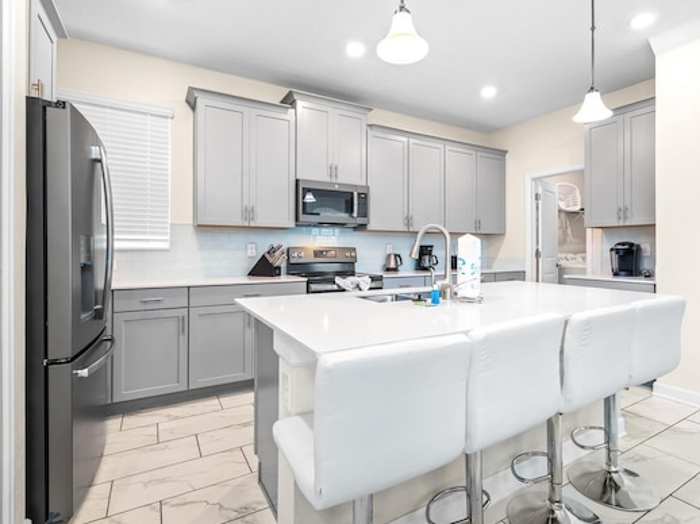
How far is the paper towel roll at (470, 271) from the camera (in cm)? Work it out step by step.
Edge pixels: (468, 233), (467, 299)
True span ≈ 31.5 cm
Span in pixels = sqrt((468 - 467)^2 + (299 - 233)^2) = 66 px
Focal length ≈ 400 px
Distance from the camera = focal length * true span / span in pixels = 400 * 31.5 / 66 = 190.9 cm
